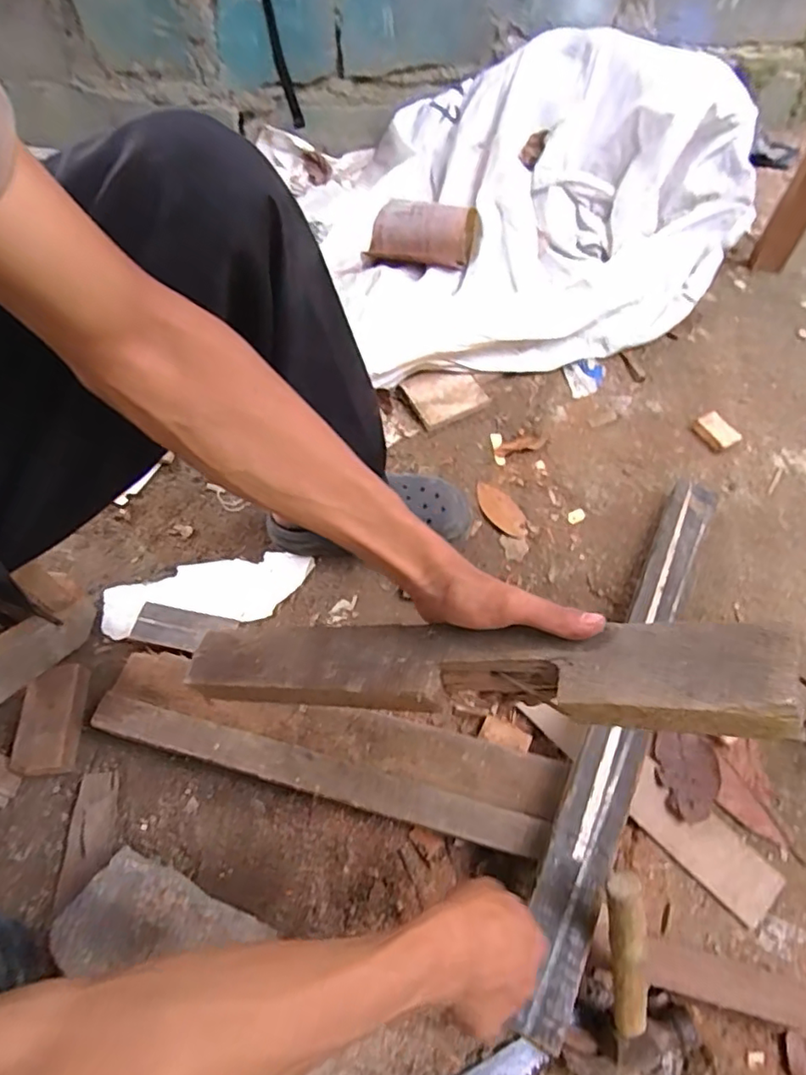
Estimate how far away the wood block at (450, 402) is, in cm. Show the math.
Opposite edges: (410, 408), (478, 381)
Actual span ≈ 11.7 cm
Span in pixels = √((478 - 410)² + (408 - 381)²) = 73 px
Focal length ≈ 580 px
Distance from the camera = focal length · actual span / span in pixels = 580 · 11.7 / 73 = 93.0 cm
